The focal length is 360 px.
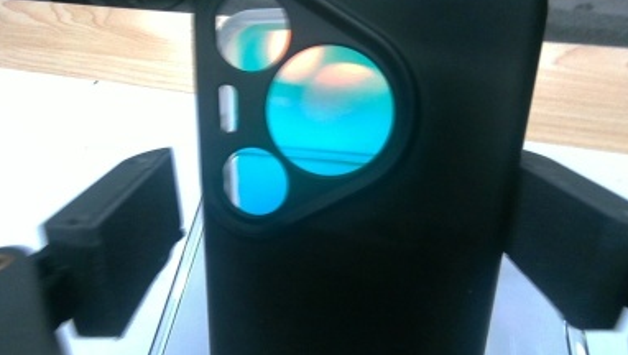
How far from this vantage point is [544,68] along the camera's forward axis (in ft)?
0.791

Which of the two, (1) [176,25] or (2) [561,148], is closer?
(2) [561,148]

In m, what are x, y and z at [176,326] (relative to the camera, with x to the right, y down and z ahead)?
(-0.063, 0.068, 0.162)

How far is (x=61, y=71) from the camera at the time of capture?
289 millimetres

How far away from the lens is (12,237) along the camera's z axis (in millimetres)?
193

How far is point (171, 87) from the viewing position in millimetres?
266

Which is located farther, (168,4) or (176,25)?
(168,4)

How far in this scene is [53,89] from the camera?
9.71 inches

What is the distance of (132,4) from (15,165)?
1.349m

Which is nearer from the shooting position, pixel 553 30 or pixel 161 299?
pixel 161 299

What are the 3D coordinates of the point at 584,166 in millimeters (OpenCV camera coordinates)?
(137, -5, 183)

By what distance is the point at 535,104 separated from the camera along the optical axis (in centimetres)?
22.8

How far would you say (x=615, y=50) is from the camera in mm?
242

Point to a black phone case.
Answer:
[369,222]

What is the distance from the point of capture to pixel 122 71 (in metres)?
0.282

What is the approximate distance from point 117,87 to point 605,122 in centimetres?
31.3

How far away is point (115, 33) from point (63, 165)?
152mm

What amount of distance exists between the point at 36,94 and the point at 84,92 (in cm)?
3.8
